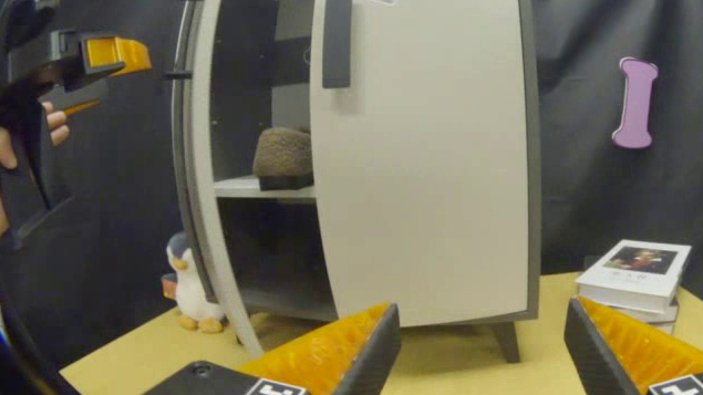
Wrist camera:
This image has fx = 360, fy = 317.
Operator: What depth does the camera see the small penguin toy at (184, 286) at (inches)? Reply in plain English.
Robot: In camera coordinates, the small penguin toy at (184, 286) has a depth of 25.8 inches.
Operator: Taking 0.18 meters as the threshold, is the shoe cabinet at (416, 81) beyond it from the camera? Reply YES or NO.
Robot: YES.
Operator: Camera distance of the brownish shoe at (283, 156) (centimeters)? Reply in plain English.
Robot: Measured from the camera, the brownish shoe at (283, 156) is 42.9 centimeters away.
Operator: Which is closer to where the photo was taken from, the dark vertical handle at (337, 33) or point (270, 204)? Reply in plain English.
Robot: Comparing the dark vertical handle at (337, 33) with point (270, 204), the nearer to the camera is the dark vertical handle at (337, 33).
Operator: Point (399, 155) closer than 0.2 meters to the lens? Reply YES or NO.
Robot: NO.
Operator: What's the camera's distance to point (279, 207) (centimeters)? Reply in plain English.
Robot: From where the picture was taken, point (279, 207) is about 79.4 centimeters away.
